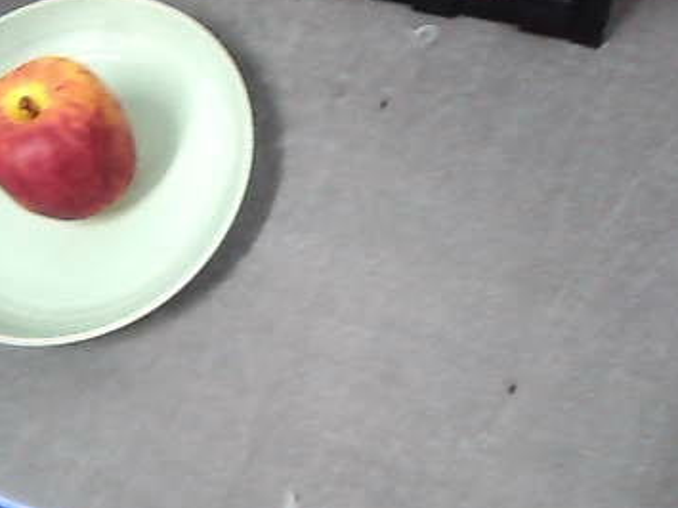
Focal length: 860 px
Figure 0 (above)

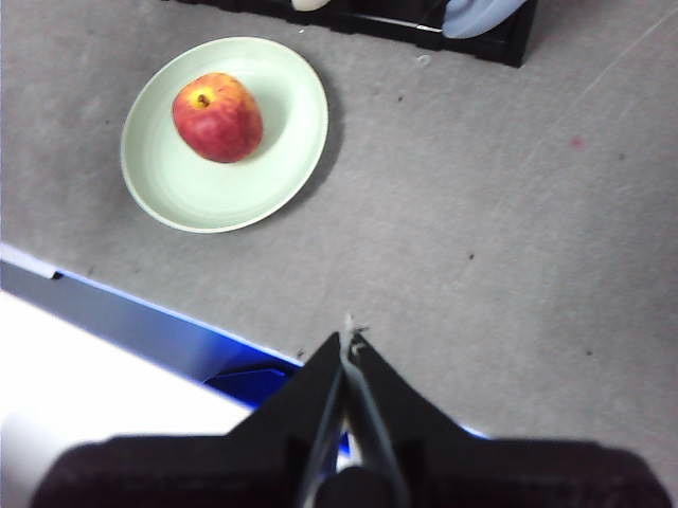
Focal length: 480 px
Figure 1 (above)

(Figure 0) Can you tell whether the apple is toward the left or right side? left
